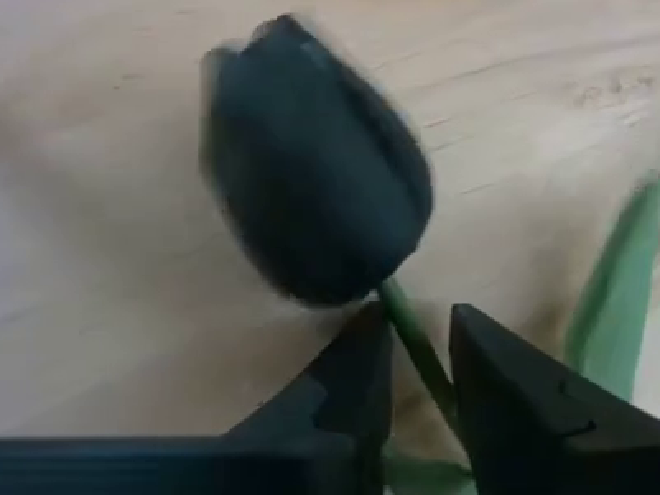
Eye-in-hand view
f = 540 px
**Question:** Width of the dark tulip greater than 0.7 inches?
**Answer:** Yes

